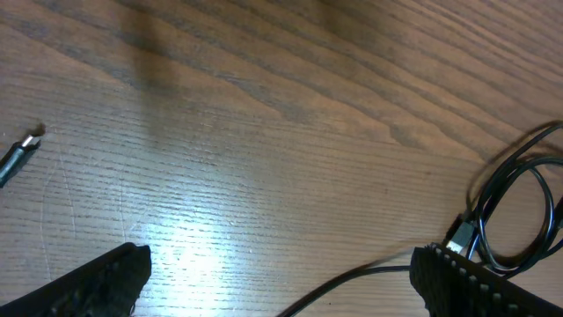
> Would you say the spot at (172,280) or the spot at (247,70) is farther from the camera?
spot at (172,280)
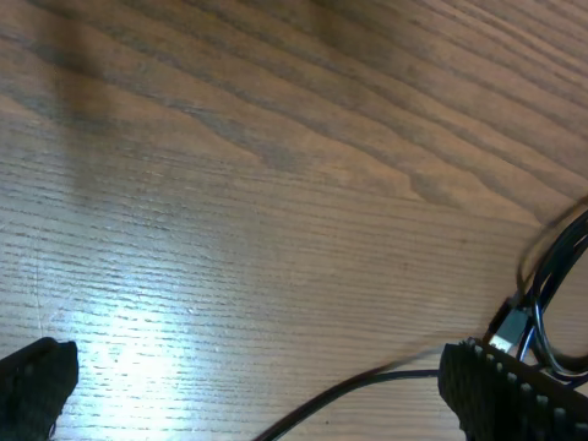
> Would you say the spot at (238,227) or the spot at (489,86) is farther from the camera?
spot at (489,86)
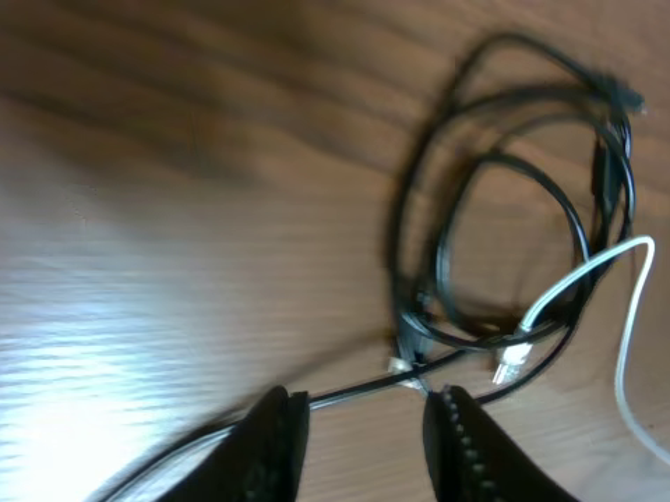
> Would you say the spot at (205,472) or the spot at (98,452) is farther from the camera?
spot at (98,452)
